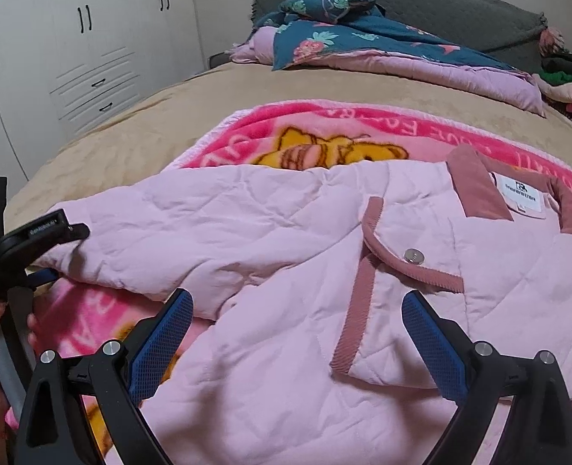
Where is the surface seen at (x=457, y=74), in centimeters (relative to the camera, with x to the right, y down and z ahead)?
(64.3, -58.9, 69.4)

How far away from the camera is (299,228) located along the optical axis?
0.684 ft

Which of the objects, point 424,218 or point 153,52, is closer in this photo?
point 424,218

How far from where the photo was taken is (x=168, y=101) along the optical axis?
31.13 inches

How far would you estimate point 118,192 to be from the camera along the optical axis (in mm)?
261

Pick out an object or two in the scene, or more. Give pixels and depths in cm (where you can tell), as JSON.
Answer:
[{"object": "bright pink cartoon blanket", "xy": [342, 132], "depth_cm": 40.2}, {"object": "teal floral quilt", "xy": [355, 38], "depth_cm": 82.4}, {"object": "pink quilted jacket", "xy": [450, 312]}, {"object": "darker pink collar", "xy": [479, 192], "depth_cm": 22.0}, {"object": "grey headboard", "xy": [471, 12]}]

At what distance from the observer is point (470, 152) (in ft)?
0.86

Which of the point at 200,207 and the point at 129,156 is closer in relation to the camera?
the point at 200,207

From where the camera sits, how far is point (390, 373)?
0.11m

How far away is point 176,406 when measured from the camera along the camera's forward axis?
0.12 metres

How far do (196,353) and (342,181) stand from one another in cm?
19.7

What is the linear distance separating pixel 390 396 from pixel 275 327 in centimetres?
8.2

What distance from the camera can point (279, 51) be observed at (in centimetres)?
97.6

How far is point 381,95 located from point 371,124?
31.6cm

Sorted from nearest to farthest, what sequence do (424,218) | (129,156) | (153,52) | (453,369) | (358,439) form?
(453,369)
(358,439)
(424,218)
(129,156)
(153,52)

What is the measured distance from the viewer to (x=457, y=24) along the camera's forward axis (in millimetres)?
960

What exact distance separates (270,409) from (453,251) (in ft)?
0.51

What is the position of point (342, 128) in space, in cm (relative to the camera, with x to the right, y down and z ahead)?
(9.3, -17.3, 40.7)
